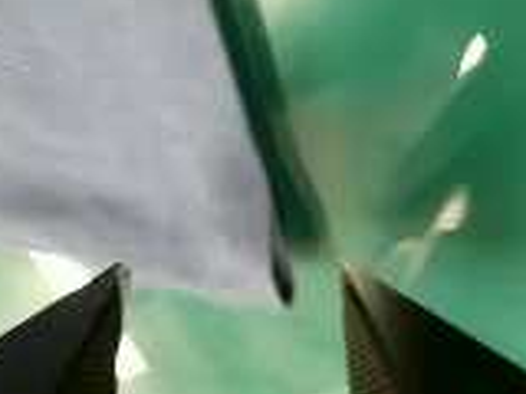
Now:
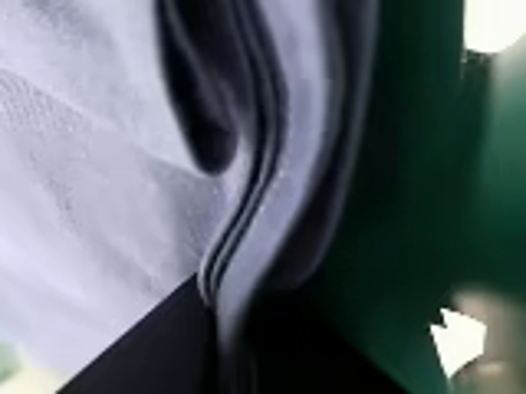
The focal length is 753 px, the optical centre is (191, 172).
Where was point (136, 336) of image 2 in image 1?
on the gripper
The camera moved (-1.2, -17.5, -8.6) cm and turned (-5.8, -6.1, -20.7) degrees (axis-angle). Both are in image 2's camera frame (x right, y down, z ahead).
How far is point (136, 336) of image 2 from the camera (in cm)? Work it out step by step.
Same point in image 1: it moves with the camera, so can't triangulate
Estimated depth ≈ 12.7 cm
